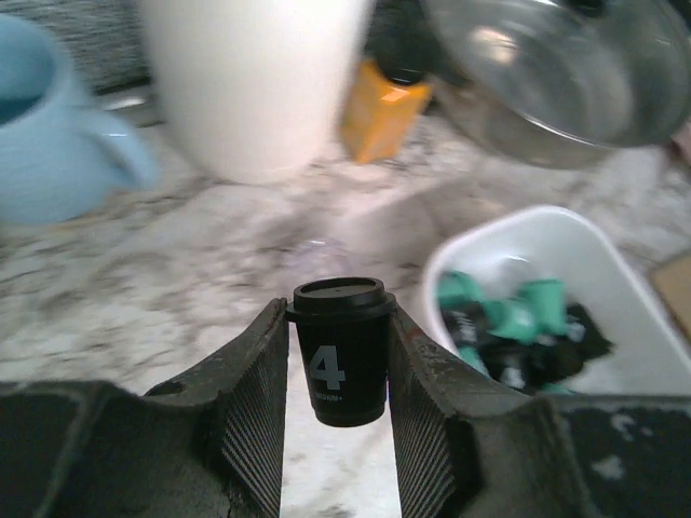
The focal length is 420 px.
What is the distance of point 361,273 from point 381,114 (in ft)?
0.389

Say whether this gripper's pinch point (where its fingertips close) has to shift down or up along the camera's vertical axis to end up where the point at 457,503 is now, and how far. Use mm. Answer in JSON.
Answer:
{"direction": "down", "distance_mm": 20}

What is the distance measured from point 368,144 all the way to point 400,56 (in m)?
0.073

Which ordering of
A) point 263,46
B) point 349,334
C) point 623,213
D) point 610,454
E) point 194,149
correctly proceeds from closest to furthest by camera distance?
1. point 610,454
2. point 349,334
3. point 263,46
4. point 194,149
5. point 623,213

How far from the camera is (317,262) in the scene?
27.9 centimetres

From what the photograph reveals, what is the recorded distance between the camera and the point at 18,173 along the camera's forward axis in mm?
236

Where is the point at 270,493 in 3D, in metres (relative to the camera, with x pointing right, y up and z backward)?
(-0.017, -0.052, -0.094)

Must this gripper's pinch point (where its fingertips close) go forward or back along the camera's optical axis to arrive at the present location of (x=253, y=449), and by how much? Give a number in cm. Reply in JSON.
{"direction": "back", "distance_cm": 7.2}

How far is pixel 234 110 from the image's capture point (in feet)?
0.850

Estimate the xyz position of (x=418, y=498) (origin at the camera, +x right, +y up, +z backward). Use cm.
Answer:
(1.5, -4.8, -8.5)

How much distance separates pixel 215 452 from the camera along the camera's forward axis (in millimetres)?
57

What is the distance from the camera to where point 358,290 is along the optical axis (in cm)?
13.2

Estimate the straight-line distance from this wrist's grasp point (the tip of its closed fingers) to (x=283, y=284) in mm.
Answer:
167

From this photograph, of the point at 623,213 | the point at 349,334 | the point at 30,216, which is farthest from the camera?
the point at 623,213

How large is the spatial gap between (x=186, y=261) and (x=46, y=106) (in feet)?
0.406

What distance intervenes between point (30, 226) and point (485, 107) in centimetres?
34.9

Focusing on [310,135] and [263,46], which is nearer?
[263,46]

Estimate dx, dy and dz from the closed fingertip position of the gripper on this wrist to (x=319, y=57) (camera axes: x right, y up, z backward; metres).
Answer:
(-0.009, 0.134, -0.092)

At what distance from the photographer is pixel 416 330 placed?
11.4 centimetres

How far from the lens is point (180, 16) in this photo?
0.209 meters

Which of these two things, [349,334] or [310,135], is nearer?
[349,334]

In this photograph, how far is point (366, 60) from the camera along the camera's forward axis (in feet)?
0.965

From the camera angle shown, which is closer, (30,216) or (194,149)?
(30,216)

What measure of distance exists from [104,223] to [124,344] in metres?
0.089

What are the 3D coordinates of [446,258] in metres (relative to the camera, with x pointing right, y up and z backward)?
(0.066, 0.001, -0.277)

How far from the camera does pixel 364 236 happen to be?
1.121ft

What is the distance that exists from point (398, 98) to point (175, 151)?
0.581 feet
